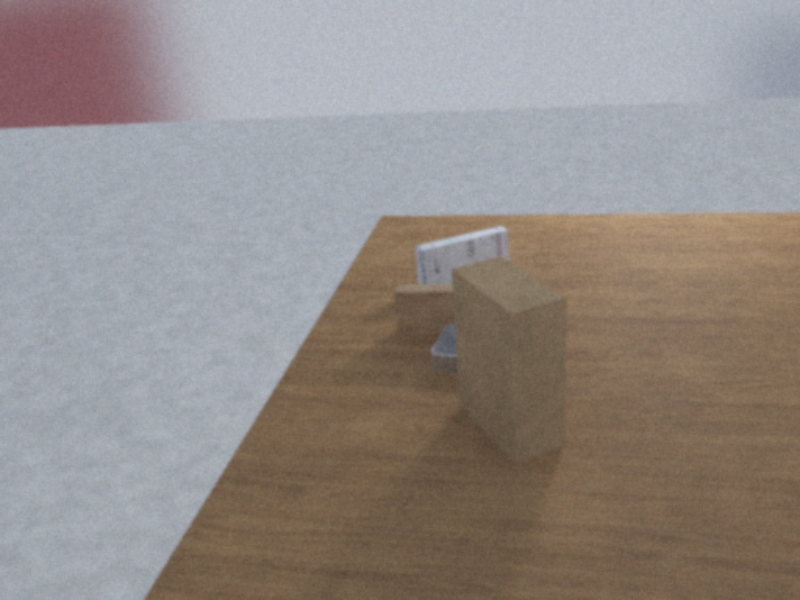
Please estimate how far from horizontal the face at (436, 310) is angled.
approx. 90°

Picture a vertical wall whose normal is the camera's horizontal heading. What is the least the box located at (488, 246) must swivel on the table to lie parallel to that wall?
approx. 21°

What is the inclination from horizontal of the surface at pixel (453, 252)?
approx. 89°

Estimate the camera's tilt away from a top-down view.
approx. 63°

